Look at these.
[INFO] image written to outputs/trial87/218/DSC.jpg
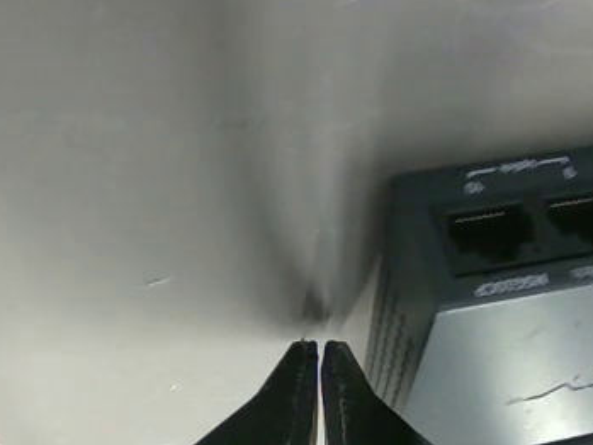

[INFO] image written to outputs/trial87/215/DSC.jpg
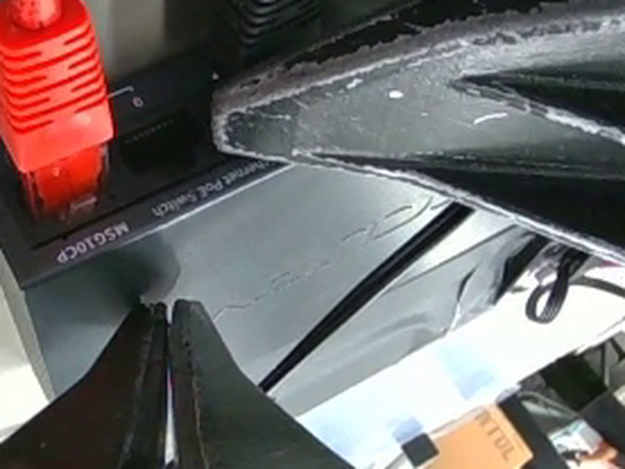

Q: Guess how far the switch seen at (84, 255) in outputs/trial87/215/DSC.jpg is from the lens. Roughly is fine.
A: ~12 cm
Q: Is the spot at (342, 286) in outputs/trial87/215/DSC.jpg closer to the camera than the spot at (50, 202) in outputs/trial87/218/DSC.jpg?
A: no
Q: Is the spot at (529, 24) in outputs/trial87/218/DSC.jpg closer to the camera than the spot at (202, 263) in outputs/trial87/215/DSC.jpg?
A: yes
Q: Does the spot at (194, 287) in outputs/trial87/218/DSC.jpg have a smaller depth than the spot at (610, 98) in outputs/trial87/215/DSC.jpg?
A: no
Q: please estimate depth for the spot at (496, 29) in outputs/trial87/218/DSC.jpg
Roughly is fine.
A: ~9 cm
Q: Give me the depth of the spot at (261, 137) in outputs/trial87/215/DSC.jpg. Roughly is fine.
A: ~12 cm
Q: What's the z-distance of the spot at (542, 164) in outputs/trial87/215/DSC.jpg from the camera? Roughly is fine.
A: ~13 cm
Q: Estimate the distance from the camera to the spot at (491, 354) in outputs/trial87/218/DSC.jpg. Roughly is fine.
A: ~11 cm
